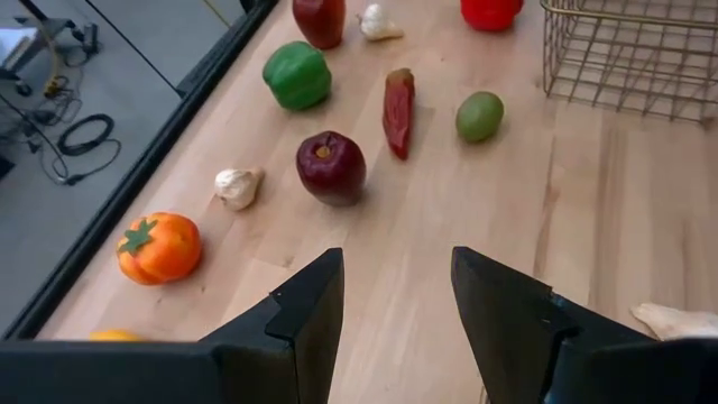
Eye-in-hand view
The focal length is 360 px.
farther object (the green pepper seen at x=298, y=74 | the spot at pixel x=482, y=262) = green pepper seen at x=298, y=74
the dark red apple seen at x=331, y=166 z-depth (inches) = 14
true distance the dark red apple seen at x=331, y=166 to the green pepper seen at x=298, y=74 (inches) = 7
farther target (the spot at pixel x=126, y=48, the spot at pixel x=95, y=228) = spot at pixel x=126, y=48
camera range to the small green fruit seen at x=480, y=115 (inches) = 16
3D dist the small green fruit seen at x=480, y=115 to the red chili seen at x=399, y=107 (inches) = 4
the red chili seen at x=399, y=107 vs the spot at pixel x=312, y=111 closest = red chili seen at x=399, y=107
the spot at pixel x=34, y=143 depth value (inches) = 79
